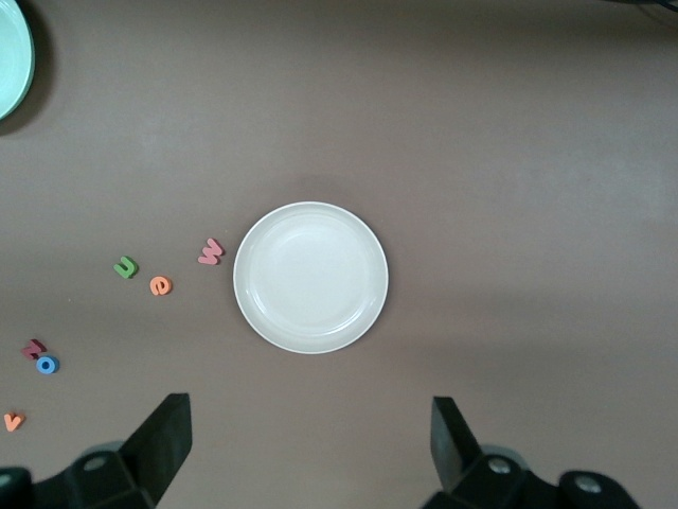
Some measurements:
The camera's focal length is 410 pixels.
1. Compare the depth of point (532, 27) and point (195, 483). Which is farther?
point (195, 483)
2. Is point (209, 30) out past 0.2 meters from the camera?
yes
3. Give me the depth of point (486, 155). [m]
about 0.533 meters
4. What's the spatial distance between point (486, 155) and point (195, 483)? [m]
about 0.620 meters
